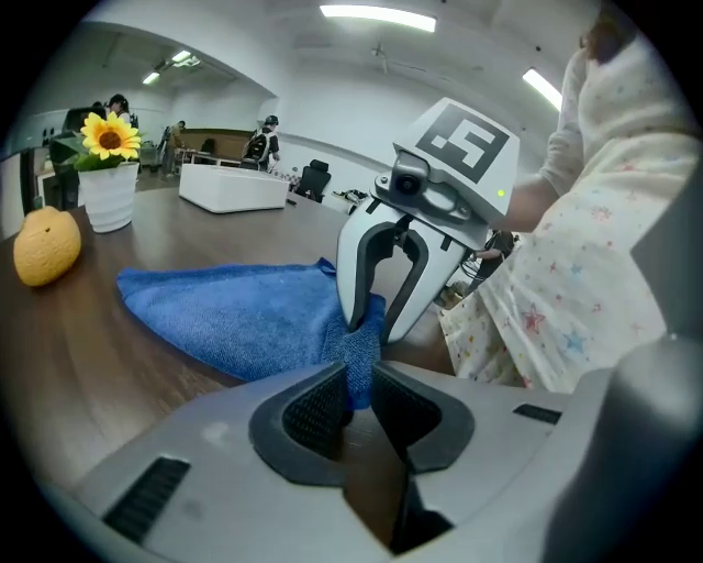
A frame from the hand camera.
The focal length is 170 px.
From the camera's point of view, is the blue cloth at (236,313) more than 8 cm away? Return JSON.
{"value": true}
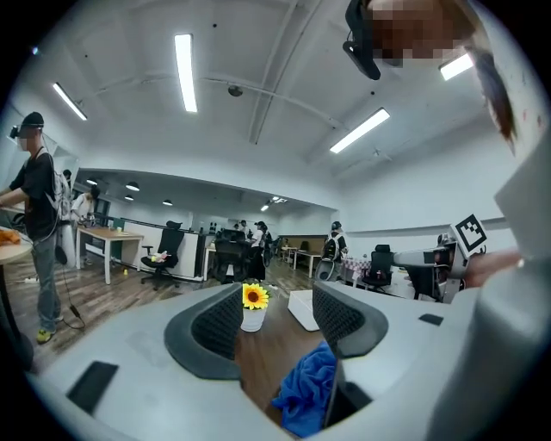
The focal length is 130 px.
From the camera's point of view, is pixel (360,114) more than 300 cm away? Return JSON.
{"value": false}
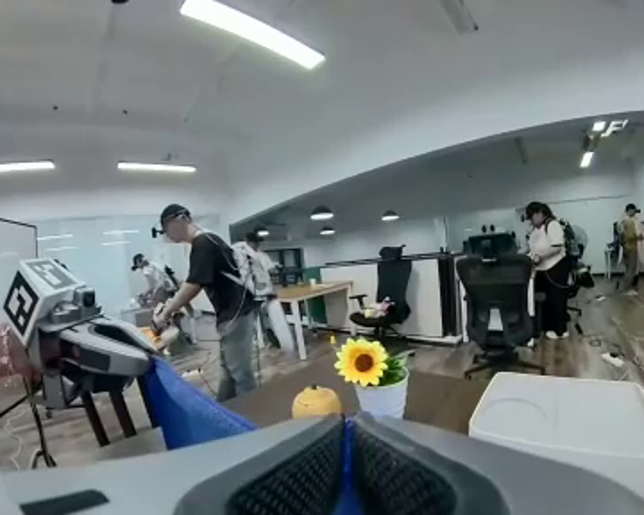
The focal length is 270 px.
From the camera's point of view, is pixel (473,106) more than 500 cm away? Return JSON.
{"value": false}
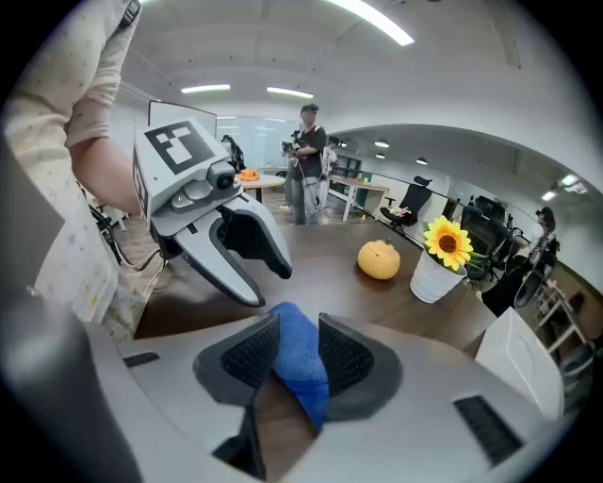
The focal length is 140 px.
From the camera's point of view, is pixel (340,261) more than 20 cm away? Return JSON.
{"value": true}
